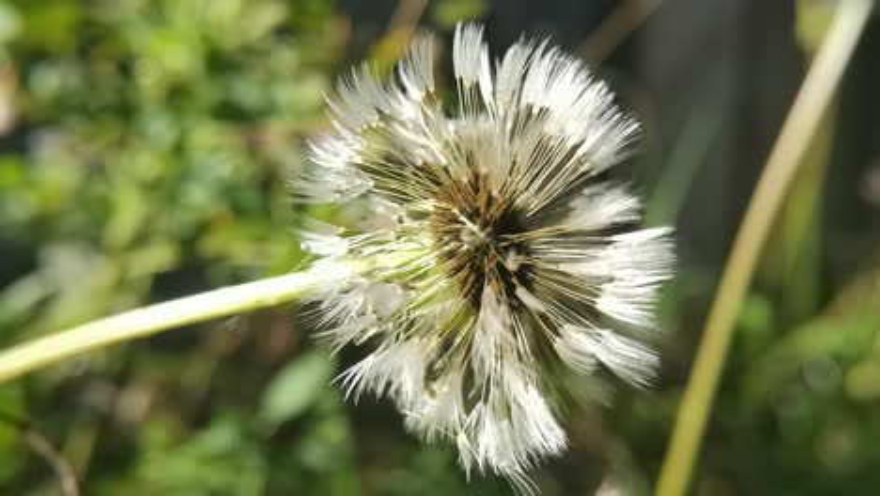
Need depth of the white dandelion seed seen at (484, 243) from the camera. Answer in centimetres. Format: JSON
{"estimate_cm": 15}

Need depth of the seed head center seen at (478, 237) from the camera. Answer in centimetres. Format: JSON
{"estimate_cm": 15}

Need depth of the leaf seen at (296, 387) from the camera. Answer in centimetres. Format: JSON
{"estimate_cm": 21}

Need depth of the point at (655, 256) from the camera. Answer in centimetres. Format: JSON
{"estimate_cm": 14}

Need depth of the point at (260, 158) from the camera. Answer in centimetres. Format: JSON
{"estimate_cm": 23}

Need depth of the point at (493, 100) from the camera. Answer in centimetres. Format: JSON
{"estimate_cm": 15}

